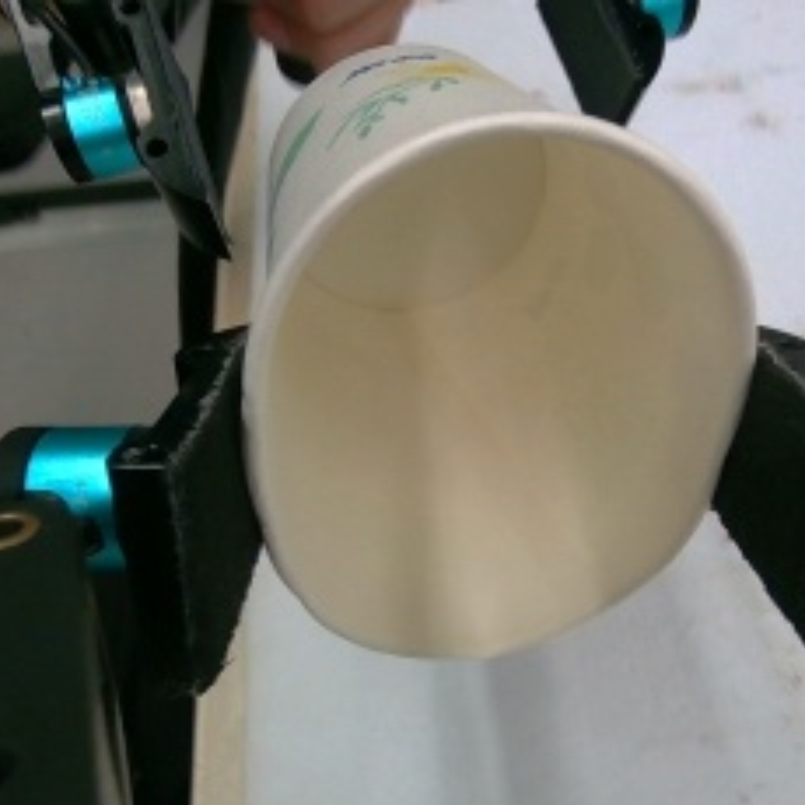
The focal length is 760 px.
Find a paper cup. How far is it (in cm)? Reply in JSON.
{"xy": [498, 358], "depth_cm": 13.2}
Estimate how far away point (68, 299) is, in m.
1.240
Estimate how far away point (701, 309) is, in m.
0.092
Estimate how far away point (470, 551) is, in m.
0.105
